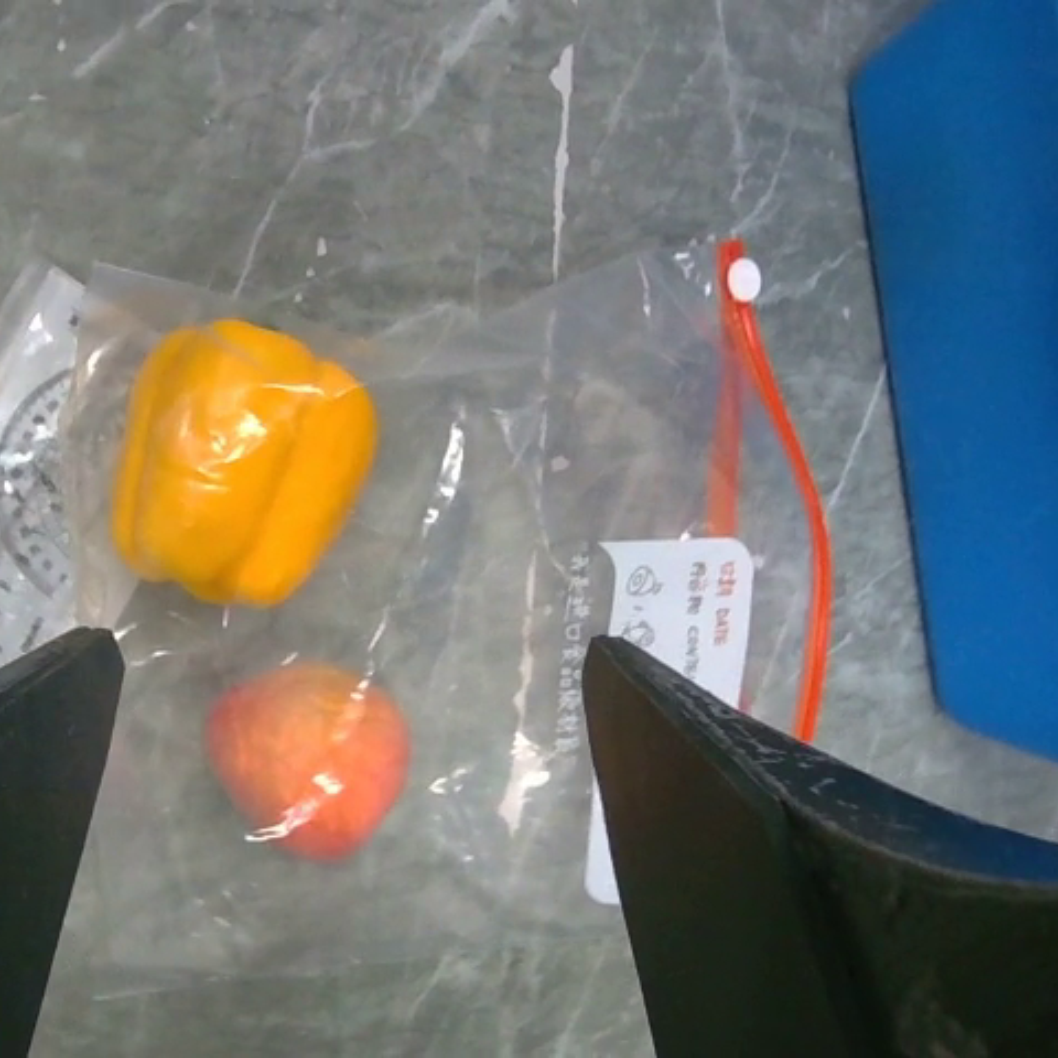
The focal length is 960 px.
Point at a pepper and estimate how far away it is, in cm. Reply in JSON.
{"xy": [250, 417], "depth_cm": 27.1}
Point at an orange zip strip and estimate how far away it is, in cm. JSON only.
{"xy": [743, 358], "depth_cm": 39.3}
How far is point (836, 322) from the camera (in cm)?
45.0
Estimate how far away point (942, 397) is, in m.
0.428
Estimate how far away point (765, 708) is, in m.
0.431
